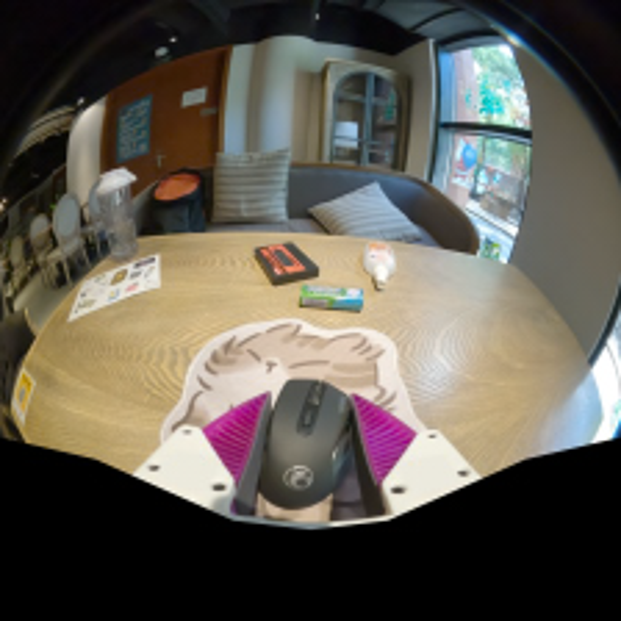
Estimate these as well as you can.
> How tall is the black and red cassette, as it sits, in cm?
1.6 cm.
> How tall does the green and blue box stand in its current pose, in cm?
2.2 cm.
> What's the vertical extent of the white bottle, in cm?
2.4 cm.
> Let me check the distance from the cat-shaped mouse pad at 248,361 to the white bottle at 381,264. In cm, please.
28.0 cm.
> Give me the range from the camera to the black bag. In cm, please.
102.2 cm.
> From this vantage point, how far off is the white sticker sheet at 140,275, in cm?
38.8 cm.
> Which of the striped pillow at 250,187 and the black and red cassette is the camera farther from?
The striped pillow.
